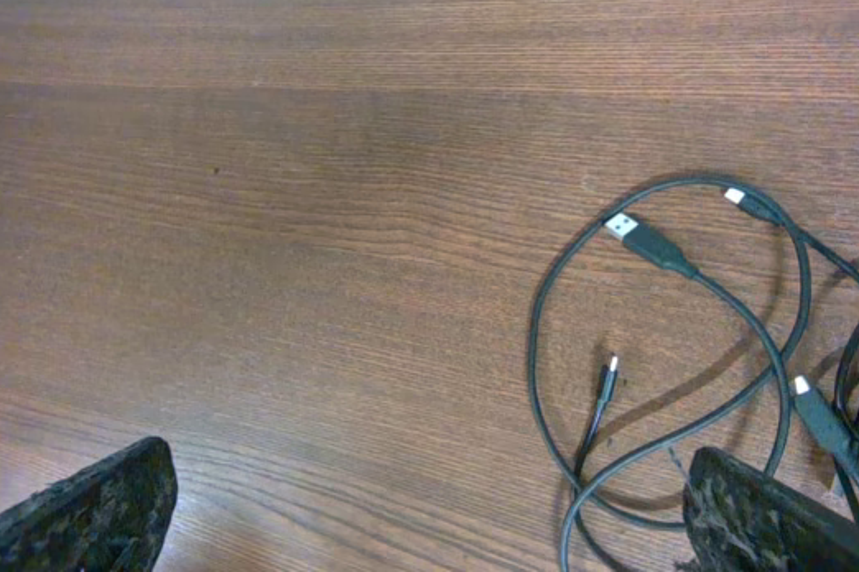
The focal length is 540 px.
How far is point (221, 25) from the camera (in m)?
0.396
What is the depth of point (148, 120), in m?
0.401
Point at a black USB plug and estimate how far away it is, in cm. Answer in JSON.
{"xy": [645, 242], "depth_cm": 26.8}
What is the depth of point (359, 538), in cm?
29.1
